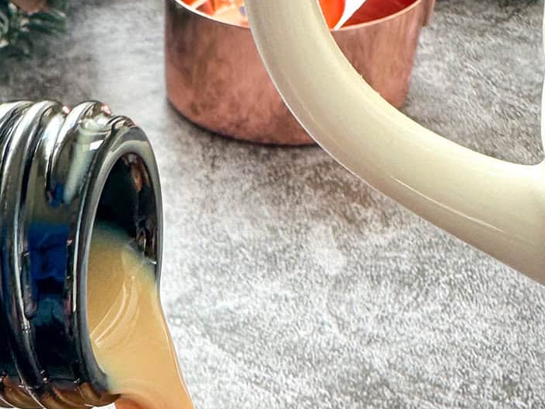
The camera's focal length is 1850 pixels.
The bottle mouth opening seen at (123, 215), length end to end, in inches?
About 1.2 inches

What's the z-distance of the bottle mouth opening seen at (123, 215) from the camera, in inches?
About 8.2 inches

